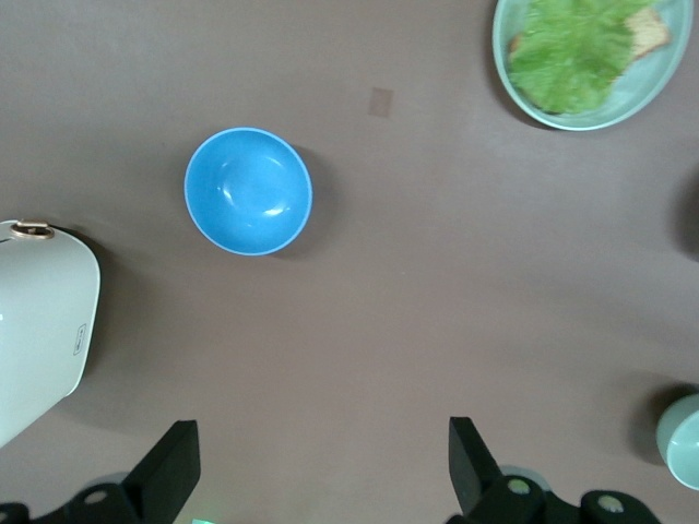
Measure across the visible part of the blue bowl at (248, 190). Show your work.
Real size ≈ 13.6 cm
Opposite edges: (248, 128), (248, 254)
Apparent size = 254 - 128 = 126 px
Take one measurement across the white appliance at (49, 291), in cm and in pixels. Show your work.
Real size ≈ 21.9 cm
Opposite edges: (49, 226), (49, 408)
Apparent size = 408 - 226 = 182 px
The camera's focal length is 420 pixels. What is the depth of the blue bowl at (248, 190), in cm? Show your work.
Distance = focal length × real size / apparent size = 420 × 13.6 / 126 = 45.3 cm
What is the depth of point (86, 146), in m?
0.489
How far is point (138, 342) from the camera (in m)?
0.556
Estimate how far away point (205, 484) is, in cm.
61.6
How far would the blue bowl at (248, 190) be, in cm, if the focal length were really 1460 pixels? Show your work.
Distance = focal length × real size / apparent size = 1460 × 13.6 / 126 = 157.6 cm
